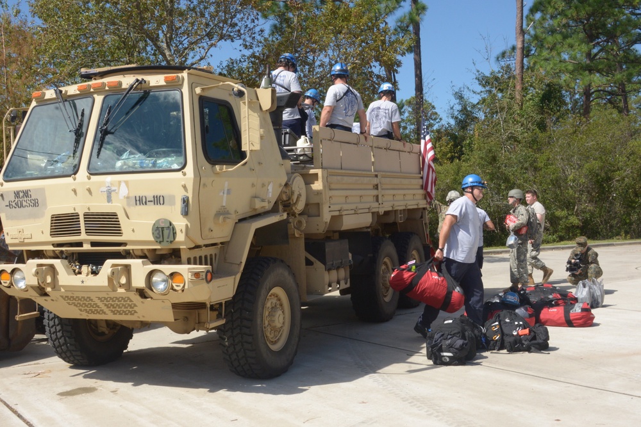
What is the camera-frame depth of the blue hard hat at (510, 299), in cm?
828.9
